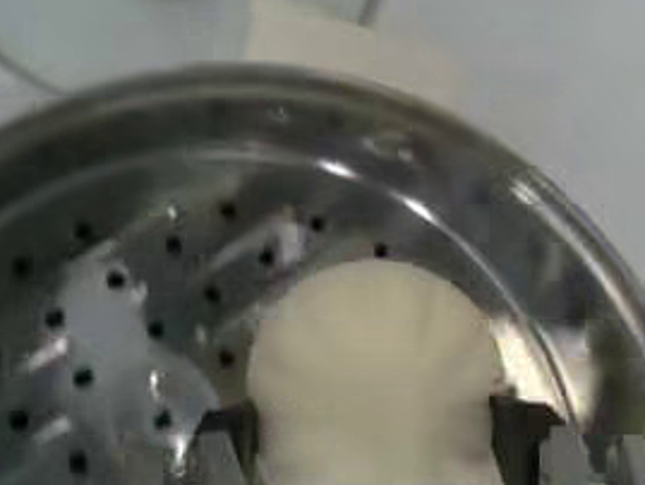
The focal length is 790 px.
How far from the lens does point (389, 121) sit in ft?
0.839

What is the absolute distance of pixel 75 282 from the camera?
286mm

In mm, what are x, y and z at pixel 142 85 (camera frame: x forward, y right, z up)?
(230, -52, 46)

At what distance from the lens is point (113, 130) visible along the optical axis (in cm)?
24.6

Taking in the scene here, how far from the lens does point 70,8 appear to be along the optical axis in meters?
0.455

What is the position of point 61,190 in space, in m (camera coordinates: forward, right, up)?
(0.280, -0.092, 0.018)

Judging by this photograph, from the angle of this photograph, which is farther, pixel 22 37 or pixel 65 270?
pixel 22 37

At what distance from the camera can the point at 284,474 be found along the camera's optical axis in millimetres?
216

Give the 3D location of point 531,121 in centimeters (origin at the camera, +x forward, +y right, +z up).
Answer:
(51.4, 13.7, 7.9)

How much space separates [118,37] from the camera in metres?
0.458

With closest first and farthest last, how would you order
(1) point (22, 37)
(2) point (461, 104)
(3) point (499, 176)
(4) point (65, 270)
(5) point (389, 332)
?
(5) point (389, 332) < (3) point (499, 176) < (4) point (65, 270) < (1) point (22, 37) < (2) point (461, 104)

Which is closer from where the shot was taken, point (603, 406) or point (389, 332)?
point (389, 332)

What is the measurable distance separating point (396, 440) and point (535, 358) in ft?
0.324

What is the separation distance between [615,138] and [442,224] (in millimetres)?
280

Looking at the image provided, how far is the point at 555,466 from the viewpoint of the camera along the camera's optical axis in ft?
0.559

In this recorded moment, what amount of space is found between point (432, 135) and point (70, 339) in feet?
0.475

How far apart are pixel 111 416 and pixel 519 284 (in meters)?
0.154

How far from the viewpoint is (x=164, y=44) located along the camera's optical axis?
46.4cm

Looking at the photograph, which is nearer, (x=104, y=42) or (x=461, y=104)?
(x=104, y=42)

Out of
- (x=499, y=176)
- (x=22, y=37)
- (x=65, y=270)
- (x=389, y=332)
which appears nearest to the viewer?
(x=389, y=332)

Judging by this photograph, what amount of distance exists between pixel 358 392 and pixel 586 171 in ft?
1.155

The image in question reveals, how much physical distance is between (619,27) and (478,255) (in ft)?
1.072

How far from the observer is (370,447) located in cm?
21.4
